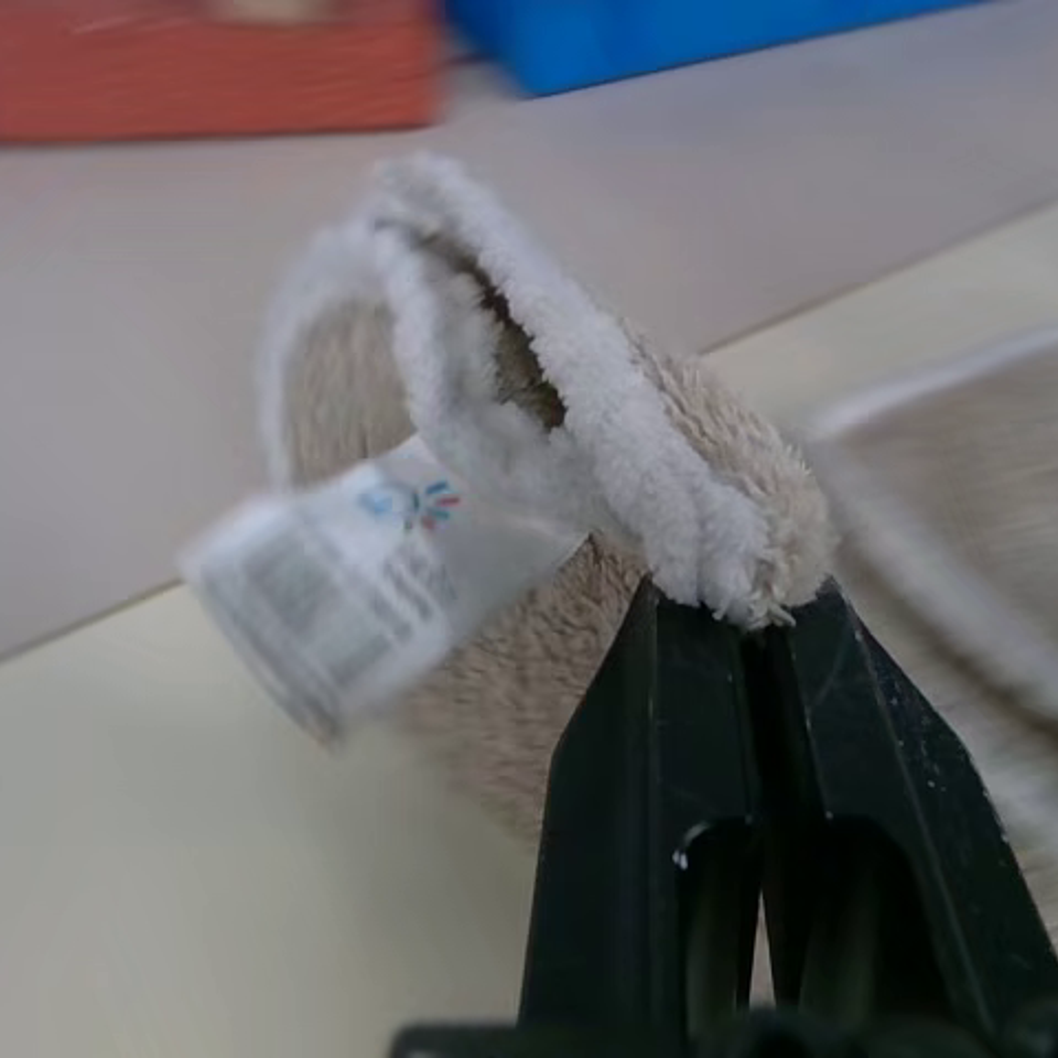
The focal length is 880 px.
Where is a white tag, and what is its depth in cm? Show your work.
Location: (424, 563)
Endpoints: (323, 485), (453, 646)
Size in pixels = sqrt((453 - 323)^2 + (646 - 485)^2) = 207 px
True size ≈ 2.7 cm
Distance = focal length * true size / size in pixels = 880 * 2.7 / 207 = 11.5 cm
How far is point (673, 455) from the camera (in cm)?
7.6
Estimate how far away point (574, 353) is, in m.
0.080
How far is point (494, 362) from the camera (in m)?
0.094
